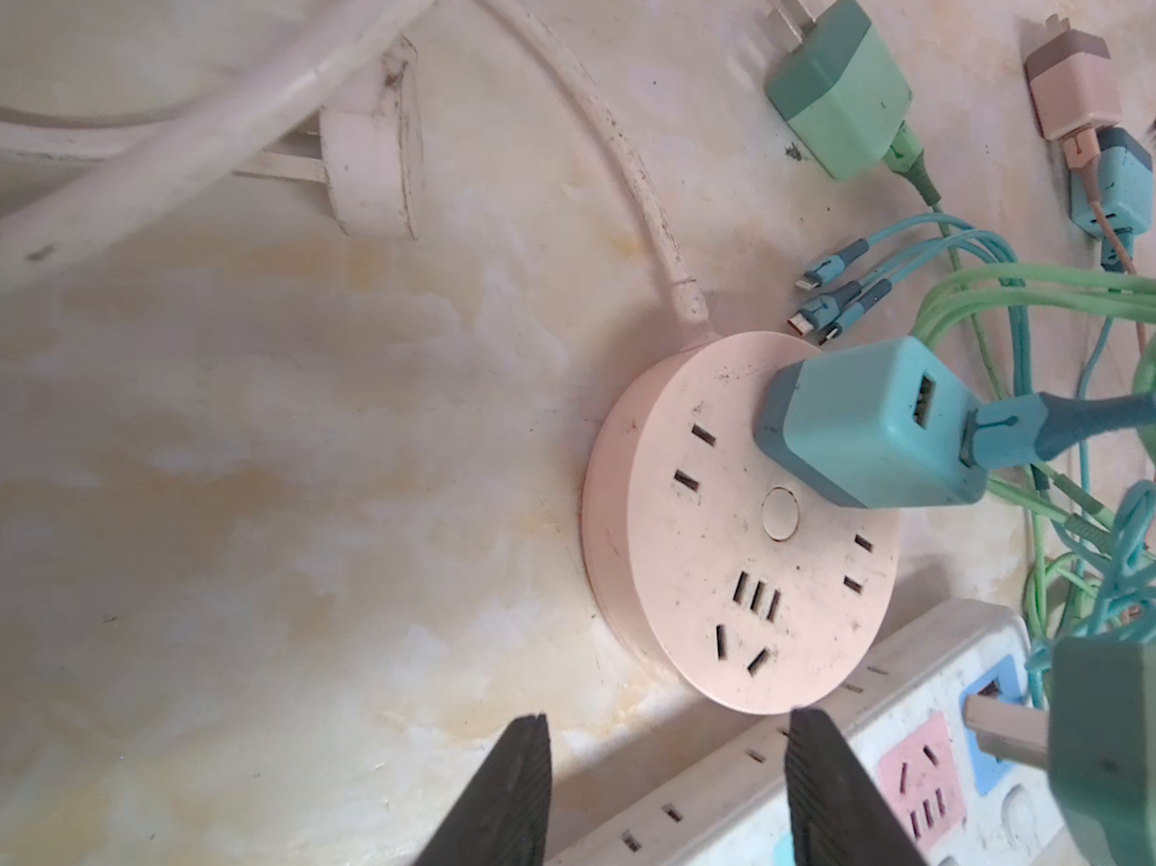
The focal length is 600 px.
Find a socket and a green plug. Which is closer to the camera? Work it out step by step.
Socket: pixel (741, 577), depth ≈ 16.4 cm
Green plug: pixel (837, 87), depth ≈ 21.1 cm
Depths: 16.4 < 21.1
Closer: socket
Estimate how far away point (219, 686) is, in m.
0.127
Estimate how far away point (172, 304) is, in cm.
13.0
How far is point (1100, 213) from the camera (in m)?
0.320
